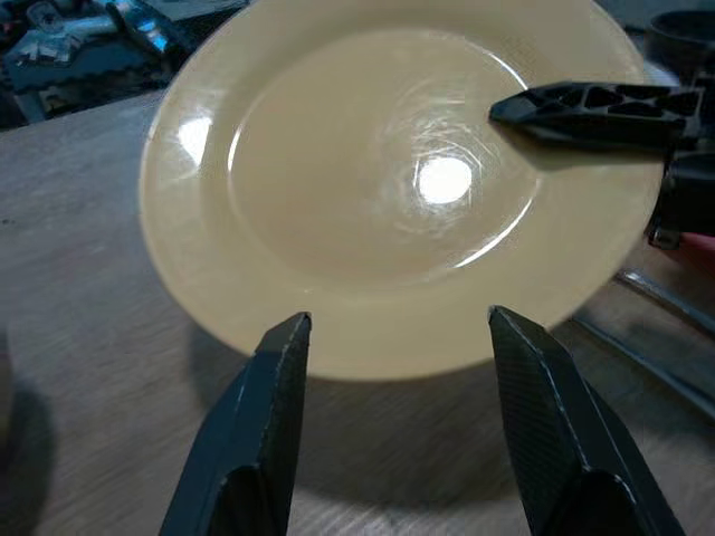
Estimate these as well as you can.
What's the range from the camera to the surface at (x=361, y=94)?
About 20.8 cm.
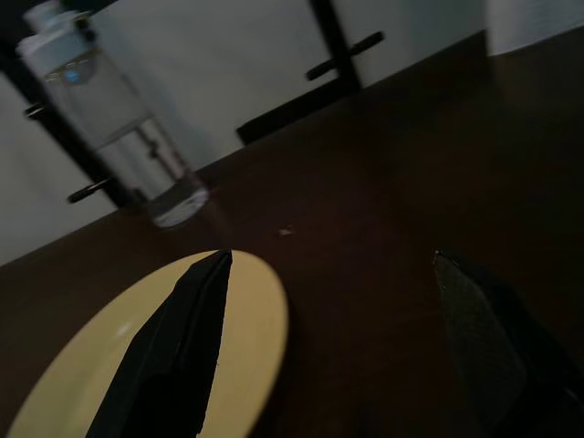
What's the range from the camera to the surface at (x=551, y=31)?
About 38.3 cm.
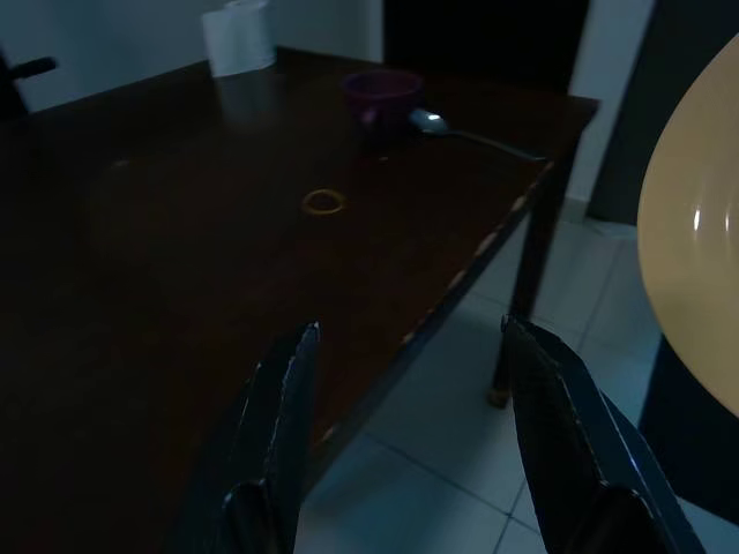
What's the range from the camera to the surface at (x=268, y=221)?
About 43.3 cm.
